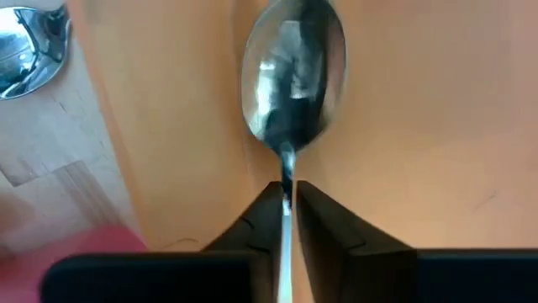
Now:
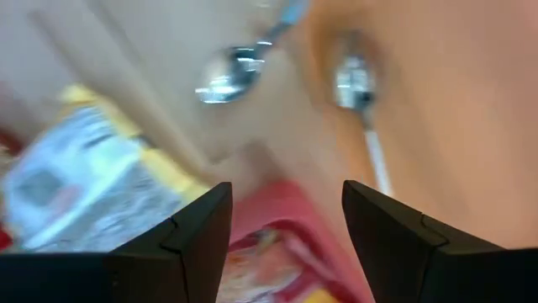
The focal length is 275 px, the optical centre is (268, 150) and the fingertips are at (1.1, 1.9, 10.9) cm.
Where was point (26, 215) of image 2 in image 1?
out of view
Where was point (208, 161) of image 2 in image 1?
[5, 179]
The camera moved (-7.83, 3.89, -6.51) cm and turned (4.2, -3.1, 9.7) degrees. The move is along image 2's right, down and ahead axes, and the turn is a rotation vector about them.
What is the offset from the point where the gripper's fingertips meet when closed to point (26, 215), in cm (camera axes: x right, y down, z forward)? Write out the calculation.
Same point in image 1: out of view, so can't triangulate
Estimated depth ≈ 18.2 cm
Right of the camera ≈ -16.3 cm
Down from the camera ≈ 4.4 cm
Offset = (right, down, depth) - fingertips = (-16.3, 4.4, 18.2) - (1.1, 1.9, 10.9) = (-17.4, 2.5, 7.3) cm
Is that point where the fingertips would close? no
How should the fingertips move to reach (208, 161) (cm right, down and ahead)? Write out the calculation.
Same point in image 1: (5, 179)
Lens distortion: small
Corrected for the turn = (5, 179) rotated by (-4.2, 3.1, -9.7) degrees = (38, 239)
Parallax in x = 38 - 208 = -170 px
Pixels from centre = 38 - 268 = -230 px
Depth = (focal length · move right - pixels from centre · move ahead) / parallax = (275 · (-7.83) - (-230) · (-6.51)) / (-170) = (-2153.25 - 1497.3) / (-170) = -3650.55 / (-170) = 21.5 cm
Right of the camera = (x - centre x) · depth / focal length = (208 - 268) · 21.5 / 275 = -4.7 cm
Down from the camera = (y - centre y) · depth / focal length = (161 - 150) · 21.5 / 275 = 0.9 cm
Offset = (right, down, depth) - fingertips = (-4.7, 0.9, 21.5) - (1.1, 1.9, 10.9) = (-5.8, -1.0, 10.6) cm
Is that point where the fingertips would close? no
